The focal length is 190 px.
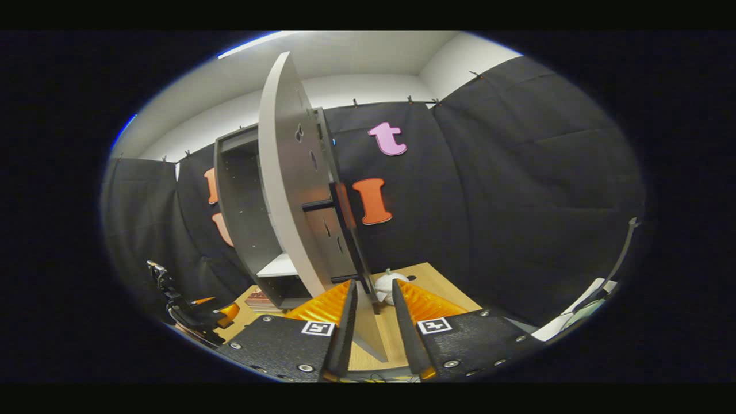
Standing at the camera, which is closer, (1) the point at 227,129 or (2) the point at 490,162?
(2) the point at 490,162

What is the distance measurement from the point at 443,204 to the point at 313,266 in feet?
3.159

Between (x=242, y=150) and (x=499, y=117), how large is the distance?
1175 mm

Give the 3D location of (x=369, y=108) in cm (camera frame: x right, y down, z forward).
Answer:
(0.3, -70.1, 94.6)

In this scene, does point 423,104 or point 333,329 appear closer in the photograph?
point 333,329

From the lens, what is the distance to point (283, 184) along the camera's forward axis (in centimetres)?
12.3

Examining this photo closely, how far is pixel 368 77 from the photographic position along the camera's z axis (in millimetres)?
1406

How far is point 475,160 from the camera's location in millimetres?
826

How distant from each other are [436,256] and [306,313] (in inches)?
41.27

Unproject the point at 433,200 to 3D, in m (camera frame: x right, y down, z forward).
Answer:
(0.357, -0.067, 0.974)

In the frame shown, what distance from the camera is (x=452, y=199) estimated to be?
970 millimetres

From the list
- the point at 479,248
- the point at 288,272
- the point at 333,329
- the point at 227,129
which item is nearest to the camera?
the point at 333,329

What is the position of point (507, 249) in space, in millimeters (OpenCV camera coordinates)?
(738, 228, 755)

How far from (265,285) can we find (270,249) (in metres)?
0.223

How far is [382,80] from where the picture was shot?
142.4cm

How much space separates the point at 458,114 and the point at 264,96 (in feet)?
3.480

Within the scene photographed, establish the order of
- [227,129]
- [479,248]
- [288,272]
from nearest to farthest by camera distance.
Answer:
1. [288,272]
2. [479,248]
3. [227,129]

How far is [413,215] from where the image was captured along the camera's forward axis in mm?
985

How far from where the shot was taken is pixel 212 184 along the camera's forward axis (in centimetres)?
86.7

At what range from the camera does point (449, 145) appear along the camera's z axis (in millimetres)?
946

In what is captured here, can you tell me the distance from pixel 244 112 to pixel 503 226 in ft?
7.723

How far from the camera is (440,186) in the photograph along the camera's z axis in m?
0.965

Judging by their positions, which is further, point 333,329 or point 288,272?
point 288,272
